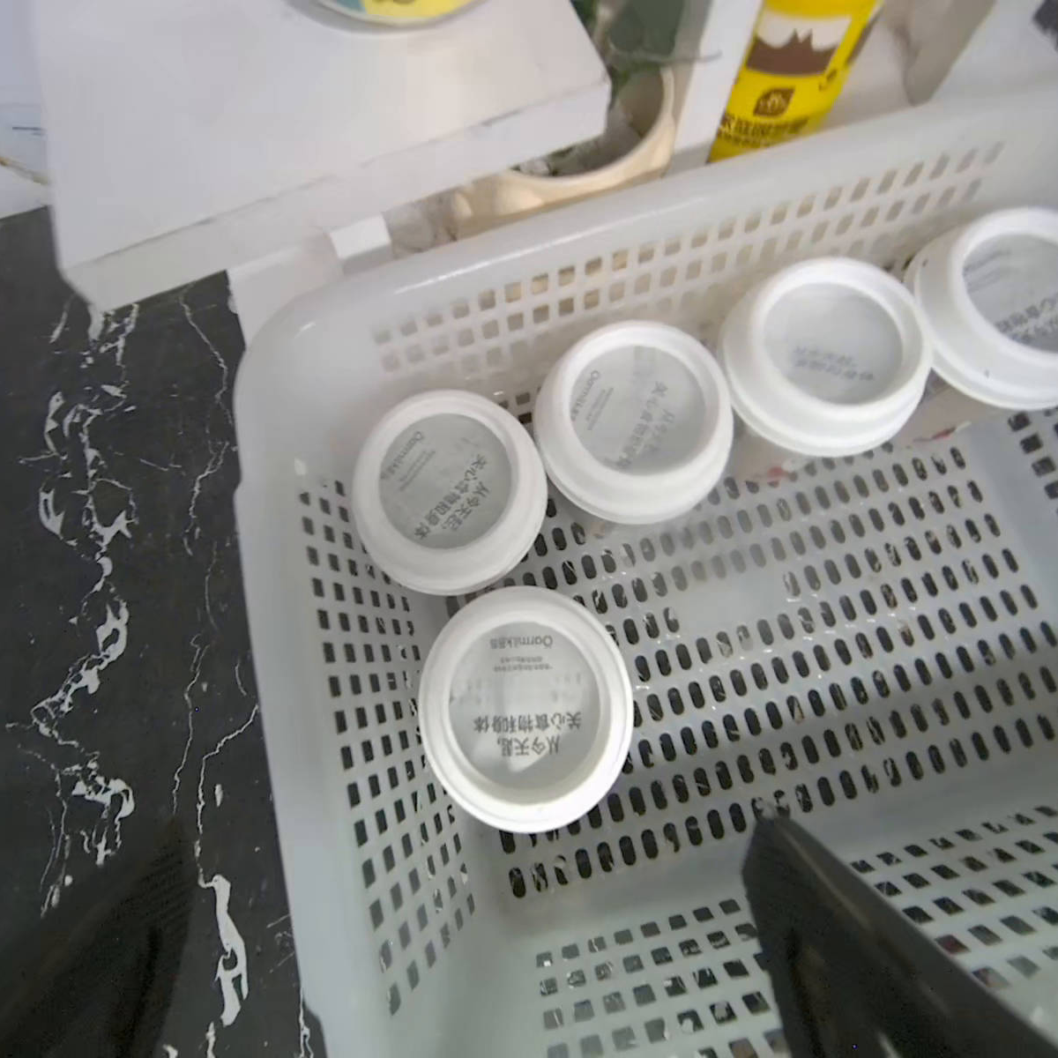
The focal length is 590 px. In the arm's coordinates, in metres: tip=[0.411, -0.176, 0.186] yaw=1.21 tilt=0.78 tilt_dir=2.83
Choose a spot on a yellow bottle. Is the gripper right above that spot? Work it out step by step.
Yellow bottle: at (806, 41)
Going straight down, the gripper lands at: (490, 787)
Error right in the picture ≈ 0.136 m
Error up in the picture ≈ 0.268 m
Picture right, in the arm's axes = (cos(yaw), sin(yaw)) = (cos(1.21), sin(1.21)) = (0.353, 0.936)
Picture up, in the arm's axes = (-sin(yaw), cos(yaw)) = (-0.936, 0.353)
Move = error right × picture right + error up × picture up = 0.136 × (0.353, 0.936) + 0.268 × (-0.936, 0.353) = (-0.203, 0.222) m
Target = tip + move = (0.411, -0.176) + (-0.203, 0.222) = (0.208, 0.046) m
Distance to move = √((-0.203)² + 0.222²) = 0.301 m
Lined up (within 0.02 m)? 0.301 ≥ 0.02, so no
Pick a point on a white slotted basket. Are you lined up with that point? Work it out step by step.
White slotted basket: at (988, 648)
Going straight down, the gripper lands at: (490, 787)
Error right in the picture ≈ 0.211 m
Error up in the picture ≈ 0.044 m
Picture right, in the arm's axes = (cos(yaw), sin(yaw)) = (cos(1.21), sin(1.21)) = (0.353, 0.936)
Picture up, in the arm's axes = (-sin(yaw), cos(yaw)) = (-0.936, 0.353)
Move = error right × picture right + error up × picture up = 0.211 × (0.353, 0.936) + 0.044 × (-0.936, 0.353) = (0.033, 0.213) m
Target = tip + move = (0.411, -0.176) + (0.033, 0.213) = (0.444, 0.037) m
Distance to move = √(0.033² + 0.213²) = 0.216 m
Lined up (within 0.02 m)? 0.216 ≥ 0.02, so no
